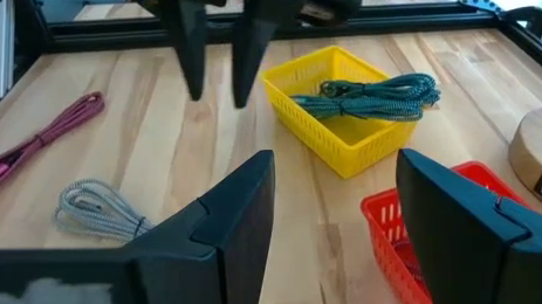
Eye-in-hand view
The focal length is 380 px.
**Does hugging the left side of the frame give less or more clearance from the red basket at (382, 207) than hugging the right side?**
More.

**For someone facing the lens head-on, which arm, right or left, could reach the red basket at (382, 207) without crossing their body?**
Left.

